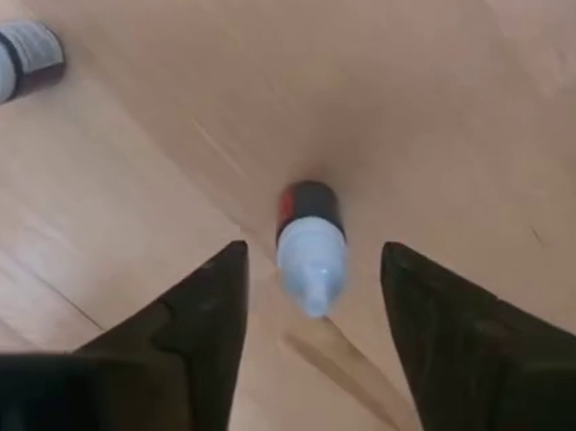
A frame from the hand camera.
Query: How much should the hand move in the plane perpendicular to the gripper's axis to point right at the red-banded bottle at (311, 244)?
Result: Left by 0.004 metres, then up by 0.006 metres.
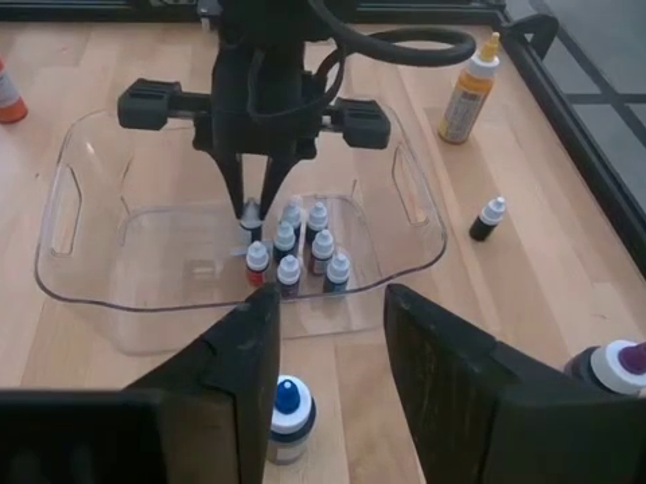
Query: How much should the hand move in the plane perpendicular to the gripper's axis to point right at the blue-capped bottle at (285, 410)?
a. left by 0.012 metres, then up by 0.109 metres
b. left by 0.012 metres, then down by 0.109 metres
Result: b
